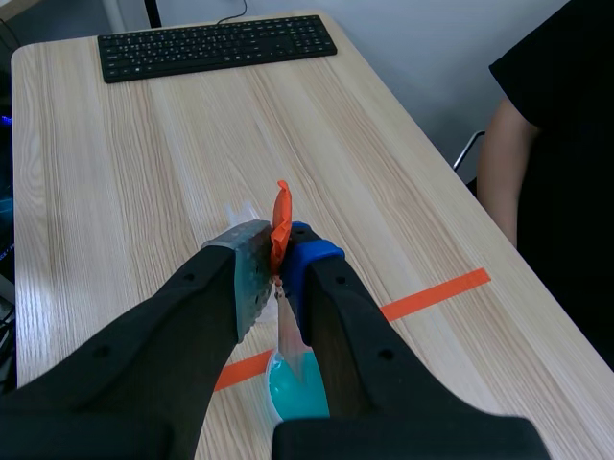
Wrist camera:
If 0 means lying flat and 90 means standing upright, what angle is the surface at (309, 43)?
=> 5°
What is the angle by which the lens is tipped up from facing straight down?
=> 33°
